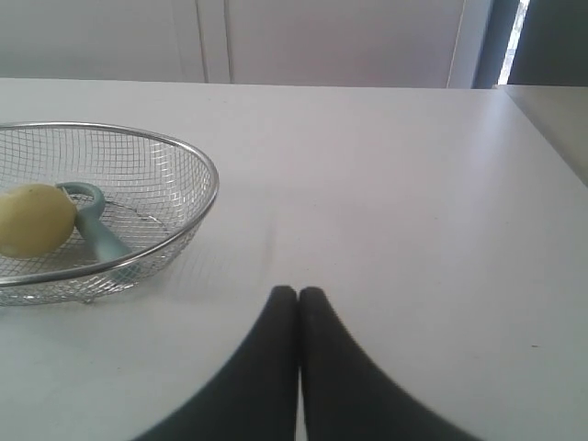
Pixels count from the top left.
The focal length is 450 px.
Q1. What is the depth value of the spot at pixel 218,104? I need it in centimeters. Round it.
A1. 65 centimeters.

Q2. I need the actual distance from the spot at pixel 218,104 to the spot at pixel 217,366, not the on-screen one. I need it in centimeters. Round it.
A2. 44 centimeters.

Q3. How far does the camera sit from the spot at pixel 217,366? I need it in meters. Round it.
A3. 0.29 meters.

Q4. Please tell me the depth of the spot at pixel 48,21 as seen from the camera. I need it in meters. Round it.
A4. 1.08 meters.

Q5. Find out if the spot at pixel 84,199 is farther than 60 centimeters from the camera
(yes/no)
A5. No.

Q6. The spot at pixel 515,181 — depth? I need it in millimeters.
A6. 477 millimeters.

